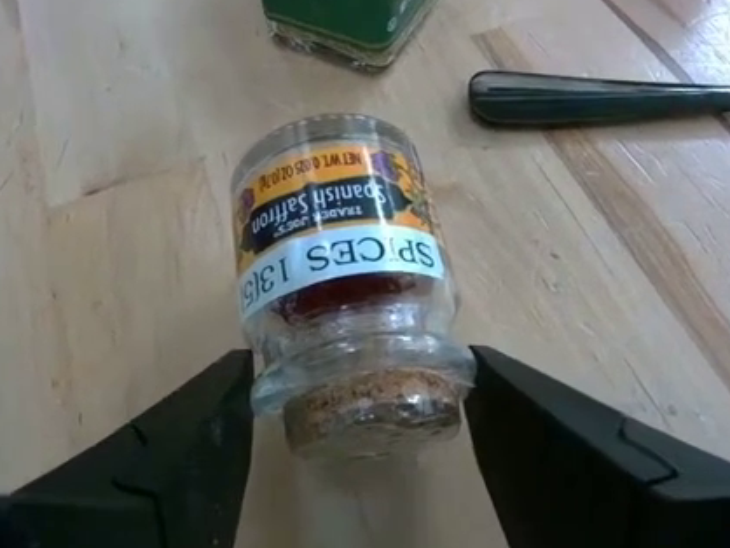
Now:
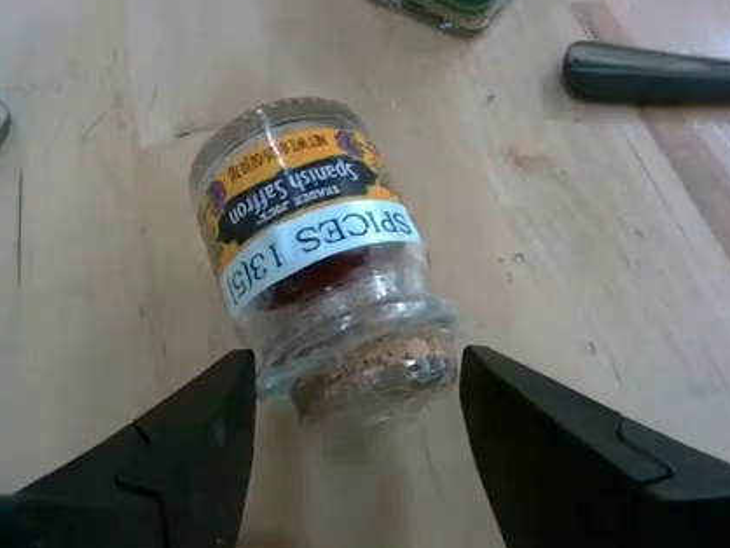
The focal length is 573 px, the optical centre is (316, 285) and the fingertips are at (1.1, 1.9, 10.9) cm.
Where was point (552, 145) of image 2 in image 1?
[464, 174]
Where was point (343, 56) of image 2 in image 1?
[254, 102]
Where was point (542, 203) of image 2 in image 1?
[456, 231]
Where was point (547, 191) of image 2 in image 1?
[461, 219]
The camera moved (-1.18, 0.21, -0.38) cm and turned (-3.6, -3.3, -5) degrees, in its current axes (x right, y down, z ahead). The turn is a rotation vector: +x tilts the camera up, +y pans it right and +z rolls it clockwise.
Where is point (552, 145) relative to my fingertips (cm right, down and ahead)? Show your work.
Match in image 1: (464, 174)
Lens distortion: small
Without the rotation = (464, 174) rotated by (3.6, 3.3, 5) degrees = (513, 149)
Parallax in x = 513 − 552 = -39 px
Pixels from centre = 513 − 316 = 197 px
Depth = (focal length × move right − pixels from centre × move ahead) / parallax = (573 × (-1.18) − 197 × (-0.38)) / (-39) = (-676.14 − (-74.86)) / (-39) = -601.28 / (-39) = 15.4 cm
Right of the camera = (x − centre x) × depth / focal length = (552 − 316) × 15.4 / 573 = 6.3 cm
Down from the camera = (y − centre y) × depth / focal length = (145 − 285) × 15.4 / 573 = -3.8 cm
Offset = (right, down, depth) − fingertips = (6.3, -3.8, 15.4) − (1.1, 1.9, 10.9) = (5.2, -5.7, 4.5) cm
Is that point where the fingertips would close? no
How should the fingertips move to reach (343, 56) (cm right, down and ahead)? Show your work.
Match in image 1: (254, 102)
Lens distortion: small
Without the rotation = (254, 102) rotated by (3.6, 3.3, 5) degrees = (304, 59)
Parallax in x = 304 − 343 = -39 px
Pixels from centre = 304 − 316 = -12 px
Depth = (focal length × move right − pixels from centre × move ahead) / parallax = (573 × (-1.18) − (-12) × (-0.38)) / (-39) = (-676.14 − 4.56) / (-39) = -680.7 / (-39) = 17.5 cm
Right of the camera = (x − centre x) × depth / focal length = (343 − 316) × 17.5 / 573 = 0.8 cm
Down from the camera = (y − centre y) × depth / focal length = (56 − 285) × 17.5 / 573 = -7.0 cm
Offset = (right, down, depth) − fingertips = (0.8, -7.0, 17.5) − (1.1, 1.9, 10.9) = (-0.3, -8.9, 6.6) cm
Is that point where the fingertips would close? no
